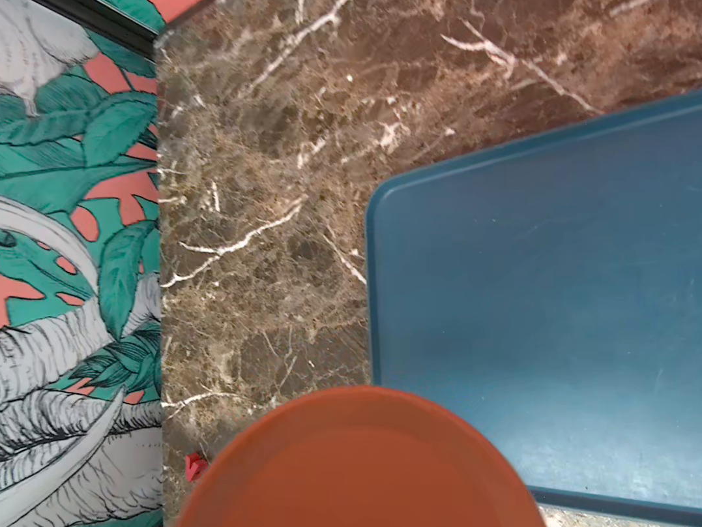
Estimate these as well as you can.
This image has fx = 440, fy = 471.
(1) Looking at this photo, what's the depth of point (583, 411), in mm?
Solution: About 320 millimeters.
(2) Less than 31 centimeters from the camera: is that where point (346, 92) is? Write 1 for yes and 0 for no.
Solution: 0
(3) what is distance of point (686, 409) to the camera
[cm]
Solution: About 28.4 centimeters.
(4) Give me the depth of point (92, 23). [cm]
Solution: About 67.1 centimeters.
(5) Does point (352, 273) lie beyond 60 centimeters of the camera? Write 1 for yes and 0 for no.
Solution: 0
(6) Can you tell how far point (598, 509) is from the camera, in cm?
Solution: About 30.6 centimeters.
